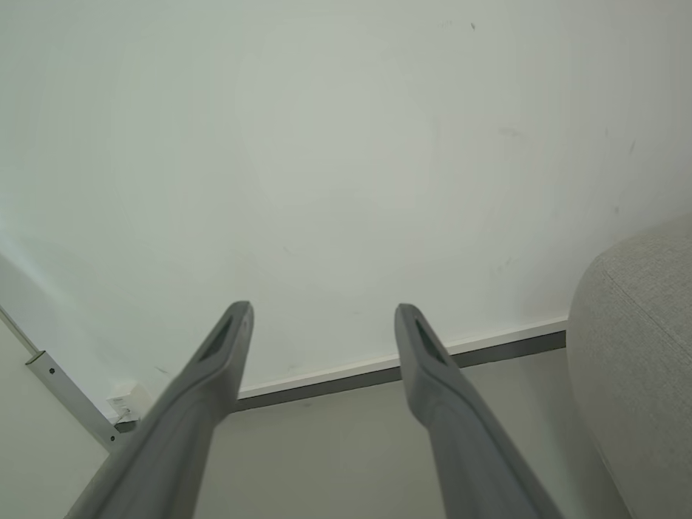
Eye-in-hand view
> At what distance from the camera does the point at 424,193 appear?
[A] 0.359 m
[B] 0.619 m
[B]
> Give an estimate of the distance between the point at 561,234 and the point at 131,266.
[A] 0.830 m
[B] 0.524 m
[A]
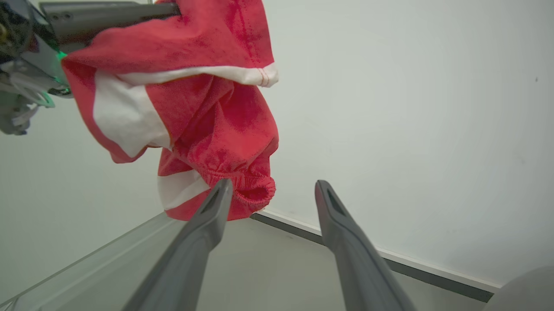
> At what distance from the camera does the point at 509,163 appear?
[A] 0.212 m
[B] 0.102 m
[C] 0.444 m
[C]
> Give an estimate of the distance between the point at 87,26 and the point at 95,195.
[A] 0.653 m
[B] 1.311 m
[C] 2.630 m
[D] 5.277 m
[A]
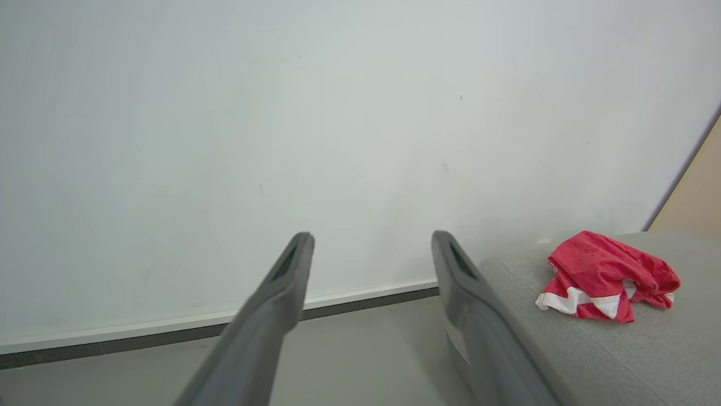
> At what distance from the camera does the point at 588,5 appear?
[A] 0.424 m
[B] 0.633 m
[B]
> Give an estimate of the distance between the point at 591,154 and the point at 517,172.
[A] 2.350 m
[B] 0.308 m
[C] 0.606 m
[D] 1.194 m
[B]
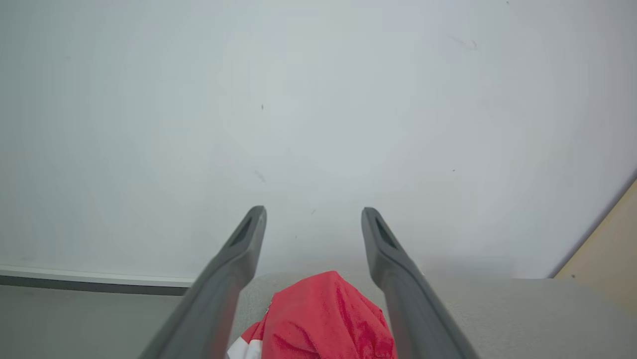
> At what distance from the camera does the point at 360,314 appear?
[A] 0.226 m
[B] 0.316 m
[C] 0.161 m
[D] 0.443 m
[B]
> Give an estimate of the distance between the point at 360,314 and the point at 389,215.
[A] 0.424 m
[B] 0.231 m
[A]
